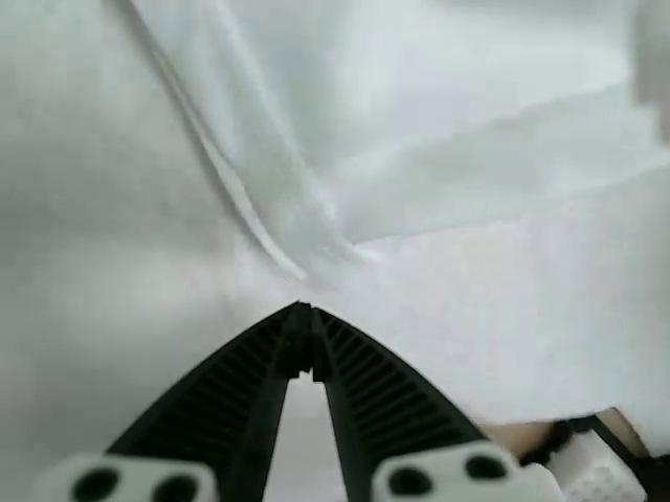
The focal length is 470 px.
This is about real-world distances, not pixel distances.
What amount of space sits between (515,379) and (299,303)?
0.107 meters

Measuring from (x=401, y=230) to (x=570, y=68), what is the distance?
0.208ft

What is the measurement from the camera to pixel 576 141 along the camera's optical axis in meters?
0.138

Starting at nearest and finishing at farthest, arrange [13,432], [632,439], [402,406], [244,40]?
[402,406] → [244,40] → [13,432] → [632,439]

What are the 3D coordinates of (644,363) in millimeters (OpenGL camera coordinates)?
(126, -46, -193)

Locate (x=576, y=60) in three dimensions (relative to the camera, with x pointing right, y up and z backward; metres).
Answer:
(0.064, 0.051, -0.126)

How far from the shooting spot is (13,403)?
171mm

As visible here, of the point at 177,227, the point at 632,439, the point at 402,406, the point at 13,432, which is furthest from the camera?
the point at 632,439

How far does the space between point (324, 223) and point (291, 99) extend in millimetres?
38

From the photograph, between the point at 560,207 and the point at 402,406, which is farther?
the point at 560,207

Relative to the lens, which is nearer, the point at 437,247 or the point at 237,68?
the point at 237,68

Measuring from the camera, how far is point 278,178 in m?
0.134

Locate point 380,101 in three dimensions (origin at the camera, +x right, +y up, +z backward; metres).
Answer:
(0.012, 0.040, -0.127)

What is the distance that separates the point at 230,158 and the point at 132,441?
7.6 centimetres

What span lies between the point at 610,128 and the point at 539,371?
9.9 cm

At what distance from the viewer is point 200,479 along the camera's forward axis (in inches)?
2.85

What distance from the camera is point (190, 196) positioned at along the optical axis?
0.136 m

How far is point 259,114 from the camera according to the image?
0.125 m

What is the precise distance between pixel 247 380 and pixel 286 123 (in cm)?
6.8

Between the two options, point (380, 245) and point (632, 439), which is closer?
point (380, 245)

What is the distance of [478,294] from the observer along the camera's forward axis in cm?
16.6

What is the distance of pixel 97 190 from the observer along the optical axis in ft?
0.435

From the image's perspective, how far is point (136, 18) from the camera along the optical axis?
11.2 centimetres
